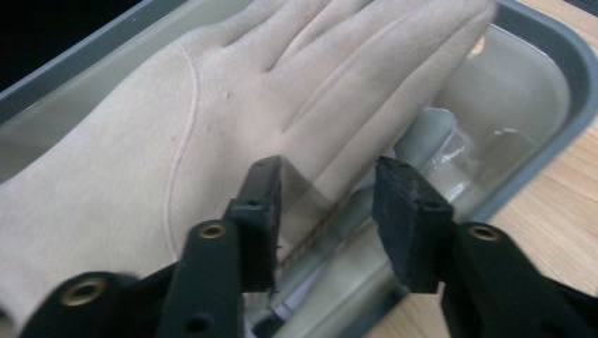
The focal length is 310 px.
Q1. Distance of pixel [302, 227] from the lens? Give it in cm. Answer in JSON.
A1. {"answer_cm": 12.5}

Q2. What's the depth to pixel [37, 172]? Give it in cm. Answer in JSON.
A2. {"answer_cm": 9.5}

Q3. How far is pixel [229, 165] from where the picture was taken? Give it in cm. Answer in JSON.
A3. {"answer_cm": 12.3}

Q4. From where this photo was taken, how far away is pixel [463, 173]? Give it in cm. Answer in JSON.
A4. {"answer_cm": 19.4}

Q5. Tell me the distance between the camera and pixel [277, 114]. Give it in cm. Answer in JSON.
A5. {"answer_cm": 12.9}

